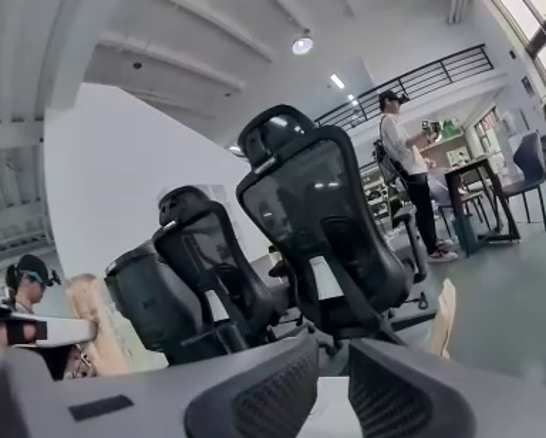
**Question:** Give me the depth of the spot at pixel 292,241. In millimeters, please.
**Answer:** about 842 mm

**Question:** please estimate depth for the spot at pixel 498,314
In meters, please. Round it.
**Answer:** about 0.61 m

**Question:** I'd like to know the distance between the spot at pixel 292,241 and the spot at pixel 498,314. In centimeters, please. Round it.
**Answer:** about 109 cm

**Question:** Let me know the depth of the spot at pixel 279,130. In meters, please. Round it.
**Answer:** about 0.70 m

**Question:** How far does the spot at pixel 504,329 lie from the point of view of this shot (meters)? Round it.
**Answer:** about 0.52 m

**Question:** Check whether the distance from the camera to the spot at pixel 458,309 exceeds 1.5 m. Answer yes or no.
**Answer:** no

